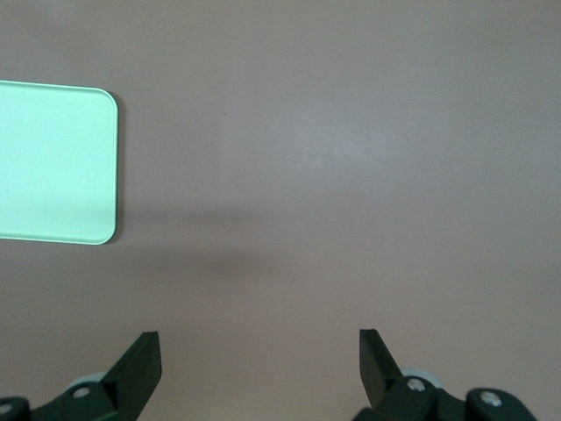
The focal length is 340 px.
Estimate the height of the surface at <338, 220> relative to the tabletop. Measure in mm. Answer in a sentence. Its height is 0 mm.
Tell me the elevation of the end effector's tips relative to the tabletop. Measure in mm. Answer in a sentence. The drop is 435 mm.
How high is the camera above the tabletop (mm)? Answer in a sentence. The camera is at 591 mm.
